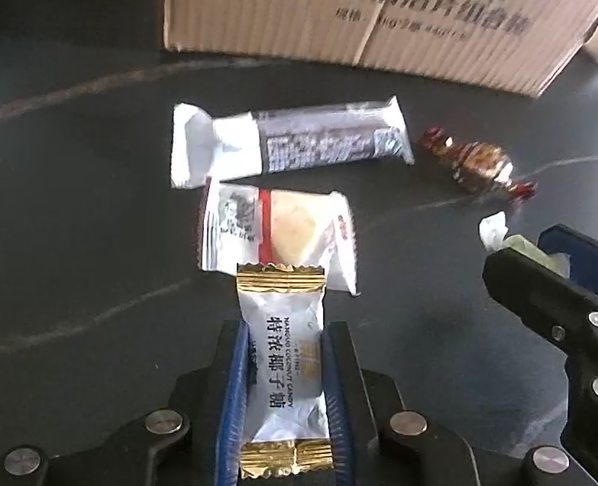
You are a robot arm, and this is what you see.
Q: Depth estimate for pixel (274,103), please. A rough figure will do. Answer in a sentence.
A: Pixel (274,103) lies at roughly 216 mm from the camera.
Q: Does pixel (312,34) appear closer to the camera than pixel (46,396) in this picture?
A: no
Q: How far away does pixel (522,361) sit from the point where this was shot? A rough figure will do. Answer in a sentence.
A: The depth of pixel (522,361) is 179 mm.
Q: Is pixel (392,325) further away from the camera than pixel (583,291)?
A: yes
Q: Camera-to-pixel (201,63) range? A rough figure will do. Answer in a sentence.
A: Pixel (201,63) is at a depth of 219 mm.
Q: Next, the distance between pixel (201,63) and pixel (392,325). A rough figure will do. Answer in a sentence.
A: A string stretched from pixel (201,63) to pixel (392,325) would measure 154 mm.
